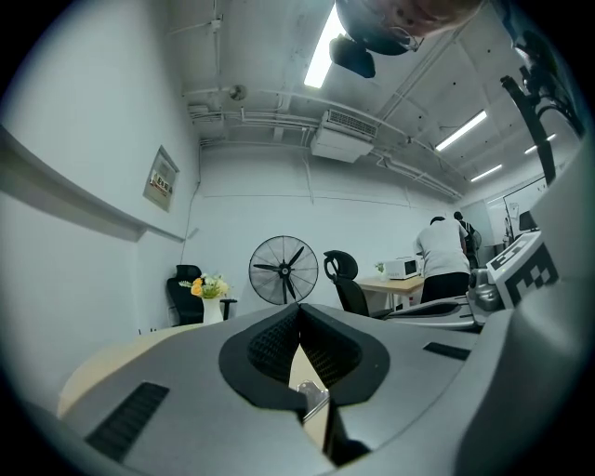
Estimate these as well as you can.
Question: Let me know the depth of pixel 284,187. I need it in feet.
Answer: 7.3 feet

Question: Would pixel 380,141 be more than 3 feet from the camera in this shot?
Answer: Yes

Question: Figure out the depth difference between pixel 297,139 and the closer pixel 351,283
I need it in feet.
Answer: 5.9 feet

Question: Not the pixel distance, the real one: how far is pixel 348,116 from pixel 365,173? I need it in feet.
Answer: 4.8 feet

